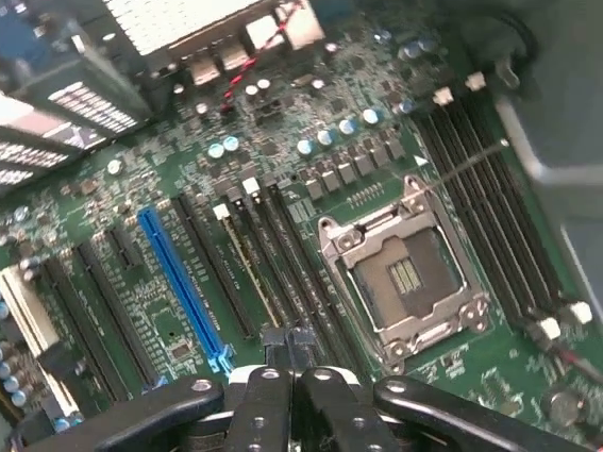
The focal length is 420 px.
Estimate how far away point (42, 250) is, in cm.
23.6
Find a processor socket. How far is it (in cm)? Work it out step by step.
Location: (401, 263)
Endpoints: (374, 212), (436, 341)
Span in the image = √((436 - 374)² + (341 - 212)²) = 143 px
Physical span ≈ 8.4 cm
Distance from the camera = focal length × physical span / span in the image = 420 × 8.4 / 143 = 24.7 cm
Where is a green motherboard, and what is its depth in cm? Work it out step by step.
Location: (233, 190)
Endpoints: (82, 406), (525, 179)
Span in the image = √((525 - 82)² + (406 - 179)²) = 498 px
Physical span ≈ 28.3 cm
Distance from the camera = focal length × physical span / span in the image = 420 × 28.3 / 498 = 23.9 cm
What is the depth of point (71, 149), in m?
0.21
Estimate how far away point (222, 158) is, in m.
0.24
